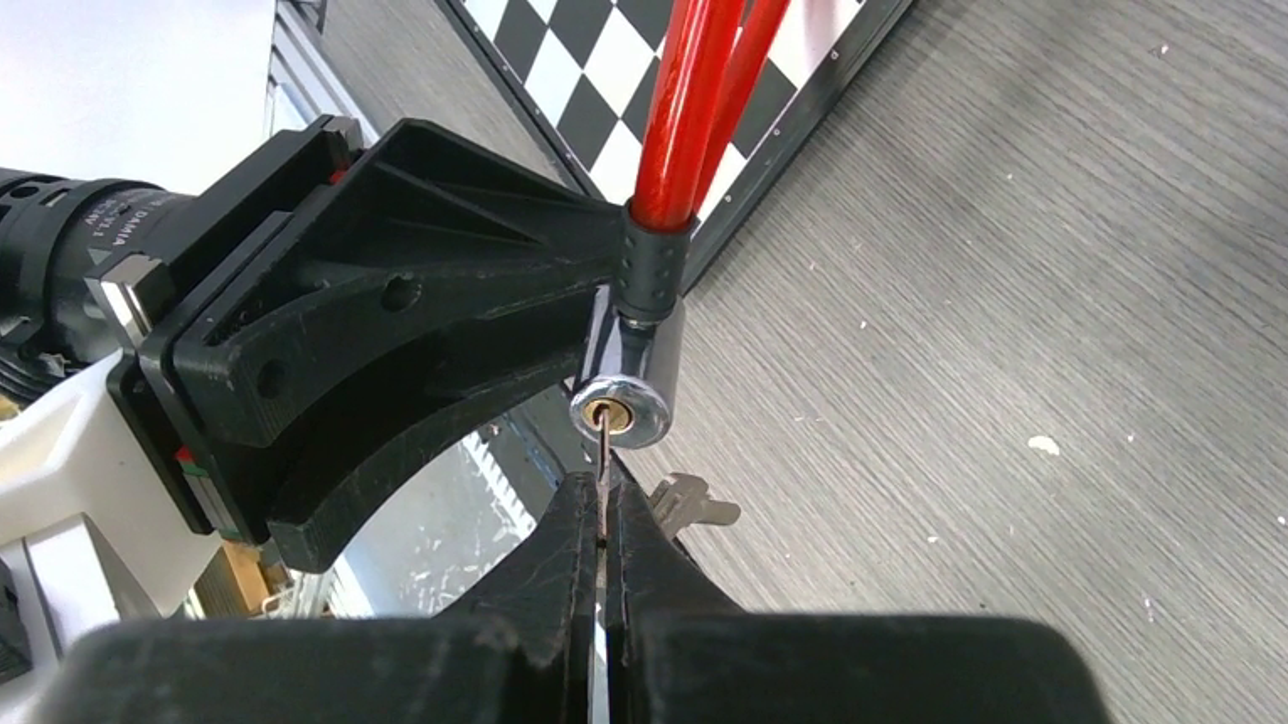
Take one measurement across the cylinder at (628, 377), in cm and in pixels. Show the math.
Real size ≈ 3.0 cm
Edge pixels: (614, 447), (640, 323)
Apparent size = √((640 - 614)² + (447 - 323)²) = 127 px
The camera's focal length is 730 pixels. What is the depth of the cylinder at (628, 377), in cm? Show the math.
Distance = focal length × real size / apparent size = 730 × 3.0 / 127 = 17.2 cm
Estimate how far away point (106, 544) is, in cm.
13.6
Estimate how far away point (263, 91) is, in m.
0.70
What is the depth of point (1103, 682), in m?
0.27
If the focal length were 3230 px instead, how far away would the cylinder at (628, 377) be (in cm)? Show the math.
Distance = focal length × real size / apparent size = 3230 × 3.0 / 127 = 76.3 cm
